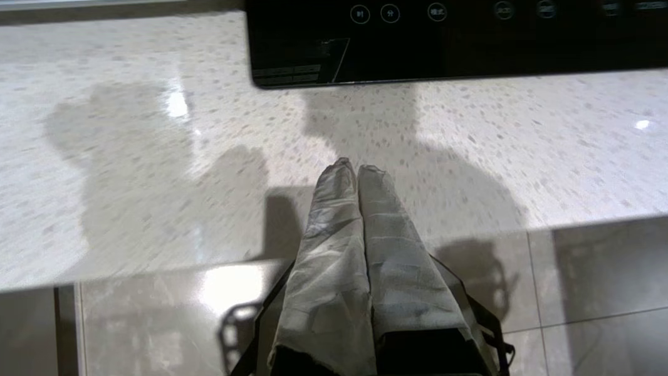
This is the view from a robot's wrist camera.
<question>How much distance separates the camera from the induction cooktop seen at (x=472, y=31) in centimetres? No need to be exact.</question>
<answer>approximately 26 centimetres</answer>
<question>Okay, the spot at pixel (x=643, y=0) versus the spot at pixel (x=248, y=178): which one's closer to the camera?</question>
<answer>the spot at pixel (x=248, y=178)</answer>
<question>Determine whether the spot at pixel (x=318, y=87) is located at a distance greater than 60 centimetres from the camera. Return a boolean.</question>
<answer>false</answer>
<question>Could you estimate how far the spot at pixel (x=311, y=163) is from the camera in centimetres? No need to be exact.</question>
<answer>approximately 24 centimetres</answer>
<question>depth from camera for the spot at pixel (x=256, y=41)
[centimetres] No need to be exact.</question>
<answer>approximately 24 centimetres</answer>
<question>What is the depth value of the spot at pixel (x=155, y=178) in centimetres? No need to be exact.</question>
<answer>approximately 23 centimetres</answer>
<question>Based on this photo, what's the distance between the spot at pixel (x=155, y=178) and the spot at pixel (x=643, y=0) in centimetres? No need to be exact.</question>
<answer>approximately 33 centimetres</answer>
